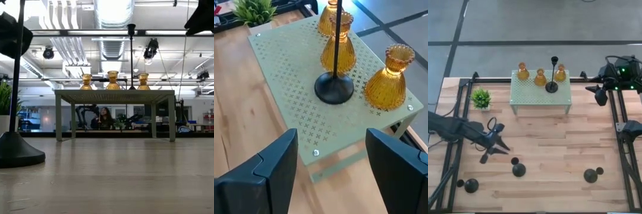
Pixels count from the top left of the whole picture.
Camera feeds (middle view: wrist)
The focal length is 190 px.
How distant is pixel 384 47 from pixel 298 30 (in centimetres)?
159.5

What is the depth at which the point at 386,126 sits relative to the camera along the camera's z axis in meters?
0.304

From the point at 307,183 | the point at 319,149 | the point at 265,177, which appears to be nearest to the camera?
the point at 265,177

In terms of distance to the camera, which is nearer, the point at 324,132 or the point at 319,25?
the point at 324,132

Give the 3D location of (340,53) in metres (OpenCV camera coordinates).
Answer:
(0.034, -0.095, 0.348)

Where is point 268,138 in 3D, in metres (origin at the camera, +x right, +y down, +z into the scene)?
(-0.120, 0.072, 0.441)

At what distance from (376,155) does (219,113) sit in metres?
0.478

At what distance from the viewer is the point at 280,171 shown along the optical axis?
2.77 inches

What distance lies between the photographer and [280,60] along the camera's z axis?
1.259 feet

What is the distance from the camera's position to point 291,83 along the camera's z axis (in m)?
0.353

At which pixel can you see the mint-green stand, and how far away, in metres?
(301, 77), 0.360 metres

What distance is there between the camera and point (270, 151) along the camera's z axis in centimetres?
7.6

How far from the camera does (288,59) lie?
386 millimetres

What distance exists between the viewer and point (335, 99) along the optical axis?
321 millimetres

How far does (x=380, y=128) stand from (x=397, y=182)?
0.772ft

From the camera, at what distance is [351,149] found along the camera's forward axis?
0.426m

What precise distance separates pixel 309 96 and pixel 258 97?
22.3cm

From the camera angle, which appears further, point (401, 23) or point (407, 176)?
point (401, 23)
